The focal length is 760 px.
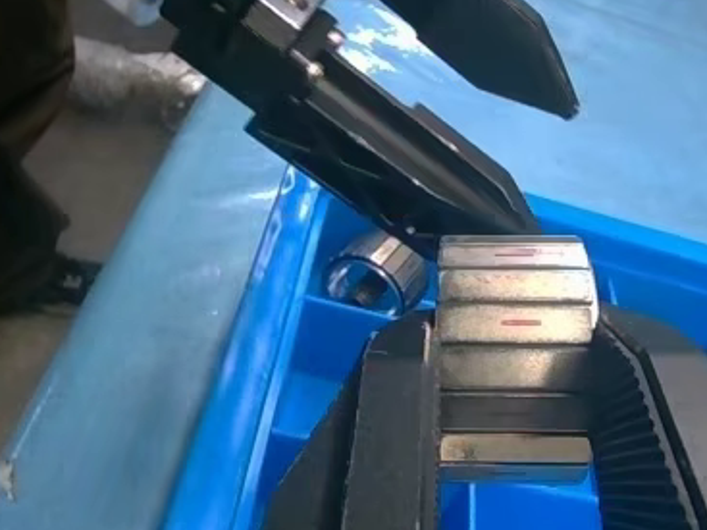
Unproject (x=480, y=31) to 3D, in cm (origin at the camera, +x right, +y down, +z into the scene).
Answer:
(3.4, -6.1, 19.7)

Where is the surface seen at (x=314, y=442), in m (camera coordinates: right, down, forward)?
(-0.004, 0.018, 0.077)

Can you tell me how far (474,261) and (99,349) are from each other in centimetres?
18.8

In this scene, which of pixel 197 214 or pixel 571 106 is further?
pixel 197 214

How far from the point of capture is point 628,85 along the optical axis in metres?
0.55

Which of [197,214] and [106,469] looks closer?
[106,469]

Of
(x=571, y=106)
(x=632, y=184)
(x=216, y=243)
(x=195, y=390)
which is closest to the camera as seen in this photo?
(x=571, y=106)

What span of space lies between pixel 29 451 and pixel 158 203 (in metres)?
0.13

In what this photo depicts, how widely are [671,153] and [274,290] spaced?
1.153 ft

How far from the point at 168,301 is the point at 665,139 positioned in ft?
1.20

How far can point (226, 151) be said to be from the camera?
0.36 m

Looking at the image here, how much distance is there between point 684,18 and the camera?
70.4cm

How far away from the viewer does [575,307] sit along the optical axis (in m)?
0.10

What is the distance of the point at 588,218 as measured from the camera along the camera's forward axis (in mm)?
263

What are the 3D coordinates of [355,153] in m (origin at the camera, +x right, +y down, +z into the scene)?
(0.001, -0.024, 0.163)

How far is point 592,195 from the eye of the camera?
0.42 meters

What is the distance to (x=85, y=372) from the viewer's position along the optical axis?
0.835 ft

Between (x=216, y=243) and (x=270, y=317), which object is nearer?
(x=270, y=317)

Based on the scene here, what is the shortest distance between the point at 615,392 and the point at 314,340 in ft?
0.55

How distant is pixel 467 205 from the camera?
0.540ft

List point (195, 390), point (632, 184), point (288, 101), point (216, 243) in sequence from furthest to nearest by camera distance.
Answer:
point (632, 184)
point (216, 243)
point (195, 390)
point (288, 101)

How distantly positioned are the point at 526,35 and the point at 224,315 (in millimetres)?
150

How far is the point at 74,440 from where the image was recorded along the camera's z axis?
0.23 metres
